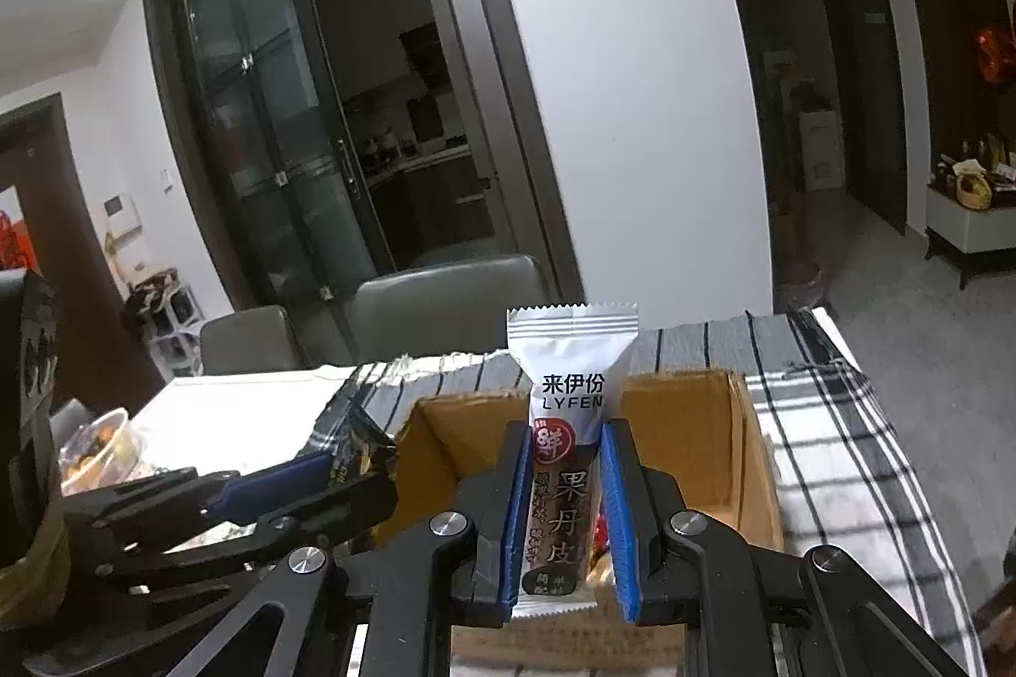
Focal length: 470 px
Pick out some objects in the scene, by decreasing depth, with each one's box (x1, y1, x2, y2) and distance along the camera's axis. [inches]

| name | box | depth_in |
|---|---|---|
| gray chair | [200, 305, 306, 375] | 32.2 |
| gray chair | [353, 255, 550, 362] | 28.6 |
| cardboard box | [377, 371, 783, 668] | 12.2 |

